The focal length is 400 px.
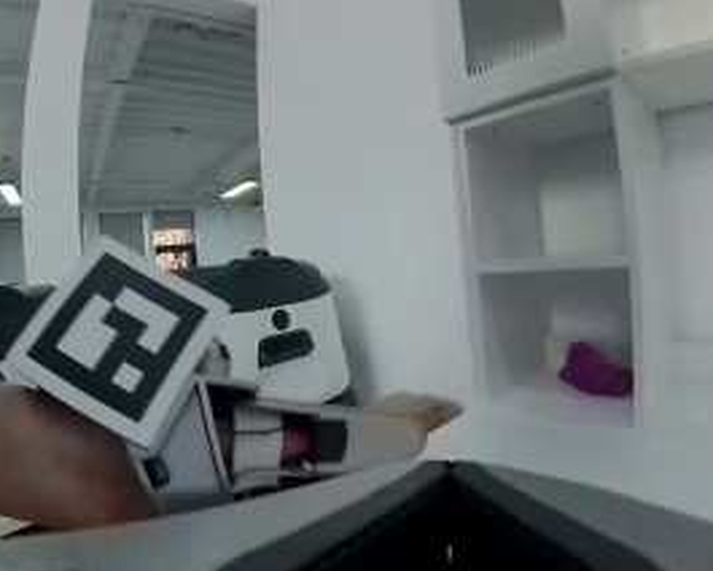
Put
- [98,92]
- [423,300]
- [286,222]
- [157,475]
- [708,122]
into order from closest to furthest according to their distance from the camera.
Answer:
[157,475], [708,122], [423,300], [286,222], [98,92]

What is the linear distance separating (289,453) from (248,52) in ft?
9.716

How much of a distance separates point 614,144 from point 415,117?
54.3cm

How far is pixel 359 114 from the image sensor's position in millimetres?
1210

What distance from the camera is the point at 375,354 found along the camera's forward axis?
4.186ft

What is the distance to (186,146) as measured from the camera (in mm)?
4291

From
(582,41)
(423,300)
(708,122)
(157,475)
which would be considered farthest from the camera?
(423,300)

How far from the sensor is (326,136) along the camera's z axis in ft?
4.493

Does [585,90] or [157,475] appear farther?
[585,90]

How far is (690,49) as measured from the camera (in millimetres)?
324

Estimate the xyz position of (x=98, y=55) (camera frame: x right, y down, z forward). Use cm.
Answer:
(-174.6, -142.9, 230.9)

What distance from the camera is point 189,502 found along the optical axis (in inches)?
5.97

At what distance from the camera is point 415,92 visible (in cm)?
100.6

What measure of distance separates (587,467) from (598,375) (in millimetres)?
239

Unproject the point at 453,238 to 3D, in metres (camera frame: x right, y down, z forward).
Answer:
(0.233, -0.114, 0.961)

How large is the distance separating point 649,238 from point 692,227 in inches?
7.23

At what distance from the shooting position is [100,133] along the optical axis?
3.625 meters

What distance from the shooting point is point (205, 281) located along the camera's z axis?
3.271 feet

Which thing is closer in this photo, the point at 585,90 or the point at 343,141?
the point at 585,90

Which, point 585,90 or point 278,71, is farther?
point 278,71

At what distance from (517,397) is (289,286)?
2.142 feet

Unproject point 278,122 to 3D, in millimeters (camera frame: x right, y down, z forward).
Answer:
(-346, -676, 1661)

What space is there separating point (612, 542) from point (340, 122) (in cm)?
136.9
